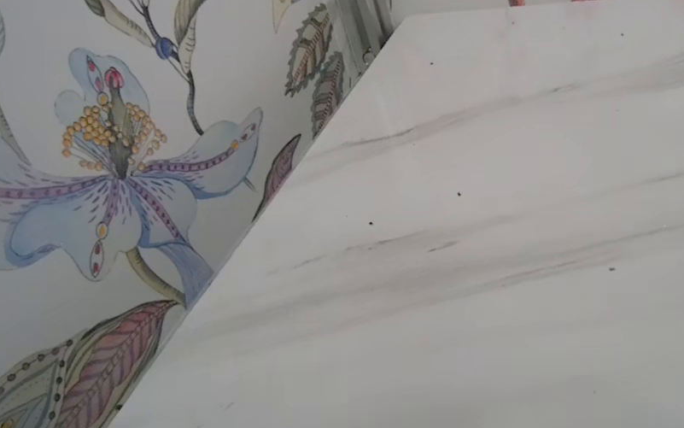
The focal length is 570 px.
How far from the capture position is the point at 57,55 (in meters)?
0.33

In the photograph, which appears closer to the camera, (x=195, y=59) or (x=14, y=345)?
(x=14, y=345)

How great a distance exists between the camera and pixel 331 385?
25.0 cm

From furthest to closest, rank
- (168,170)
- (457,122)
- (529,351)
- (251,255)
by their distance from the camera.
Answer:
(168,170), (457,122), (251,255), (529,351)

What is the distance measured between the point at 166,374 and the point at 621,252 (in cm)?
21.8

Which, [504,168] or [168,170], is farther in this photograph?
[168,170]

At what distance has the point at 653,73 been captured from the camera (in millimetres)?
328

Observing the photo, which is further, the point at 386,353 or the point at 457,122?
the point at 457,122

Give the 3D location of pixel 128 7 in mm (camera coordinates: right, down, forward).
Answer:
(-122, -114, 355)

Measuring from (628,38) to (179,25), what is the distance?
29.8 cm

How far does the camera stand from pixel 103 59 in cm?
34.5

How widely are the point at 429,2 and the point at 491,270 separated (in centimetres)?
31.7

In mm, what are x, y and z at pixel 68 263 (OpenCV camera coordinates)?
(-143, 24, 335)

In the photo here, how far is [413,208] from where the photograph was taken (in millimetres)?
315

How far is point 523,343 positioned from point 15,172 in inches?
10.18

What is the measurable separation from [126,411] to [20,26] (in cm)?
18.4

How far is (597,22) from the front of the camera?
392 mm

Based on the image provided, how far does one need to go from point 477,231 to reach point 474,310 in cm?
4.7

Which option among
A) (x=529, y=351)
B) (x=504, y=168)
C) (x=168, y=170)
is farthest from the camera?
(x=168, y=170)

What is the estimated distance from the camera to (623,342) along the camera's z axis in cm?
21.4

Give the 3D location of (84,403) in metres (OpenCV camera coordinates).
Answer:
(-0.137, 0.096, 0.342)

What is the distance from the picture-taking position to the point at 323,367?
258mm

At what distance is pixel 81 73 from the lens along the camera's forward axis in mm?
336
